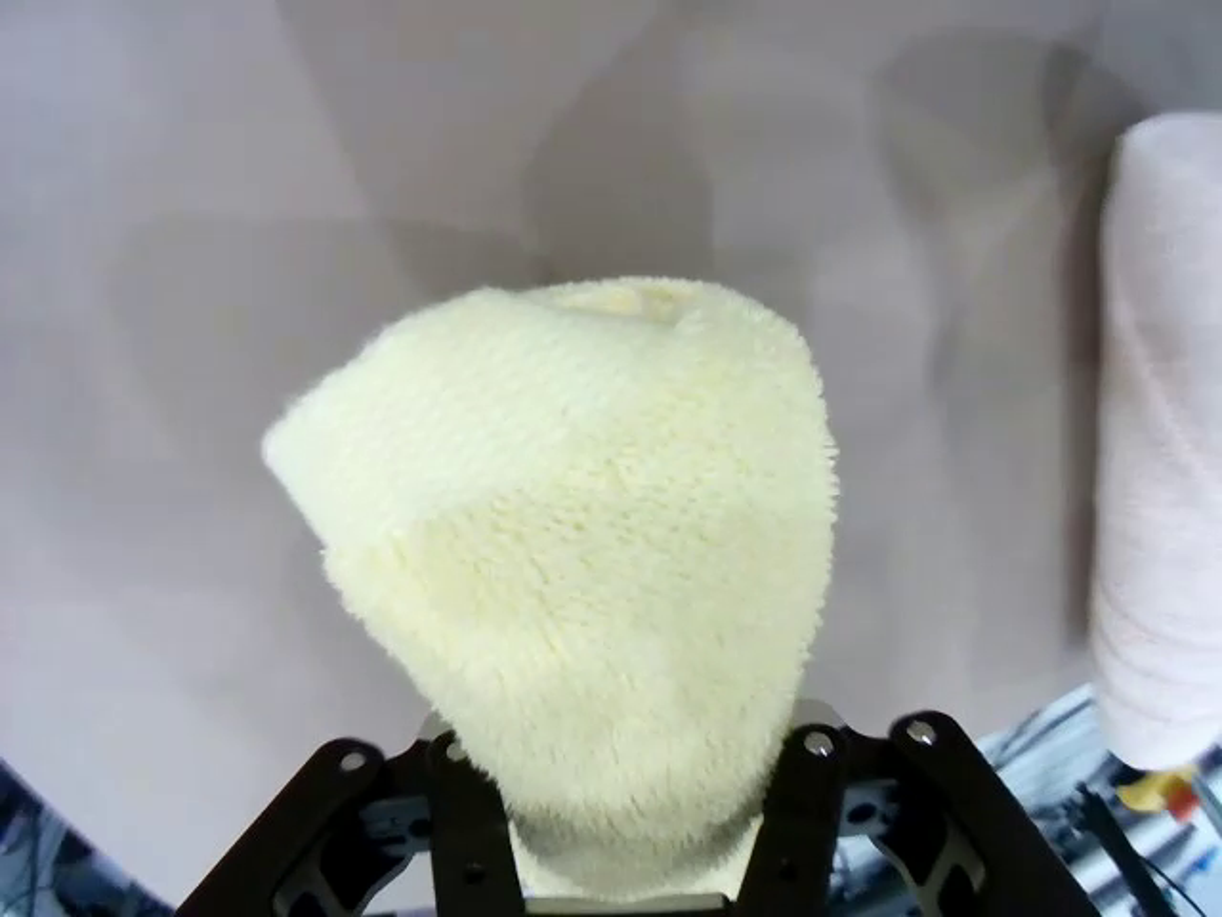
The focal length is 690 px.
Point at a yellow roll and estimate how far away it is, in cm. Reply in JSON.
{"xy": [575, 575], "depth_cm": 9.2}
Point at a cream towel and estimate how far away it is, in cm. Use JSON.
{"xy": [1165, 480], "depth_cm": 13.6}
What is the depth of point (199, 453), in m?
0.16
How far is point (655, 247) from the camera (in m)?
0.15
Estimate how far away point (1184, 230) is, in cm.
10.7
